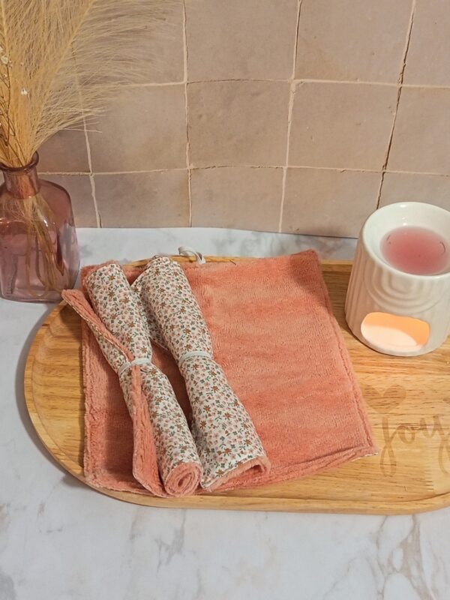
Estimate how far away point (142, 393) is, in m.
0.73
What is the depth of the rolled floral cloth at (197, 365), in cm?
76.1
